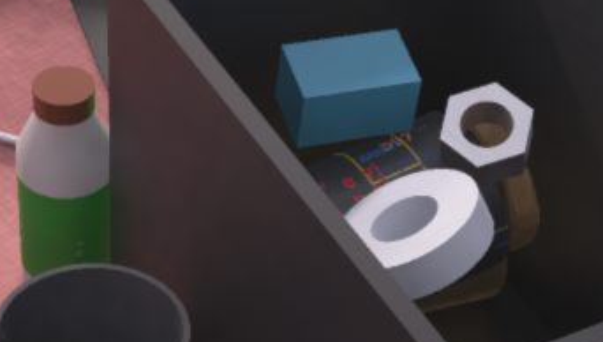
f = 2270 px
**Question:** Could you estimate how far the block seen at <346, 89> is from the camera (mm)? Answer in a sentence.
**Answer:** The camera depth at the block seen at <346, 89> is 1020 millimeters.

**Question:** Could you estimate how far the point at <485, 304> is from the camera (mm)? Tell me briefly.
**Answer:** The camera depth at the point at <485, 304> is 1160 millimeters.

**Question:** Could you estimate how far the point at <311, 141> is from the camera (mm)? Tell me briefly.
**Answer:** The camera depth at the point at <311, 141> is 1036 millimeters.

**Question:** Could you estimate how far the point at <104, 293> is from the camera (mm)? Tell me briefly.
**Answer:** The camera depth at the point at <104, 293> is 1058 millimeters.

